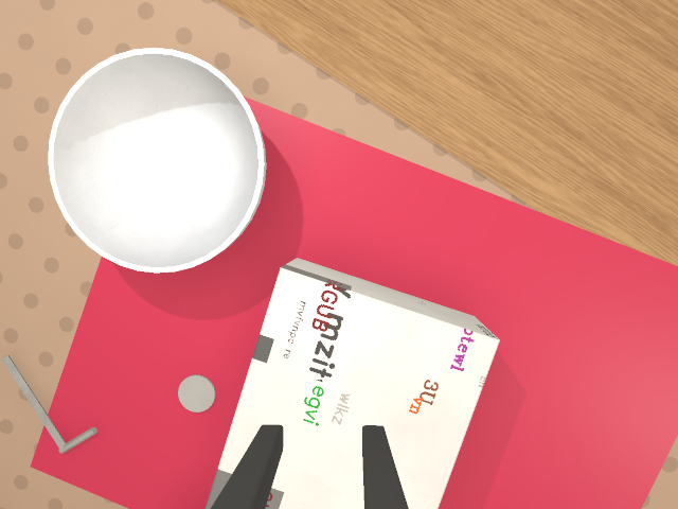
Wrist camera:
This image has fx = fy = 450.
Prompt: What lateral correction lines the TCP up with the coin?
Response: 0.095 m to the left

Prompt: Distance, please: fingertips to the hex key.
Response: approx. 0.266 m

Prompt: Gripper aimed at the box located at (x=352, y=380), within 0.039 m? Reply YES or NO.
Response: YES

